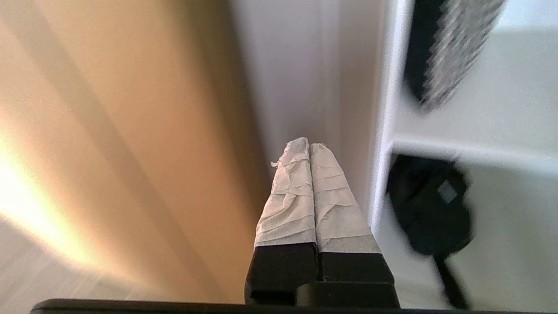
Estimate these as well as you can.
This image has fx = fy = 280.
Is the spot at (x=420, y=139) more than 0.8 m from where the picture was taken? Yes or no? no
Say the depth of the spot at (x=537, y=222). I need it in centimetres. 74.5 cm
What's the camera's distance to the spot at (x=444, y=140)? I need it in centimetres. 40.7 cm
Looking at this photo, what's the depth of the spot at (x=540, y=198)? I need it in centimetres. 79.3 cm
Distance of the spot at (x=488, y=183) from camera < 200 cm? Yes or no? yes
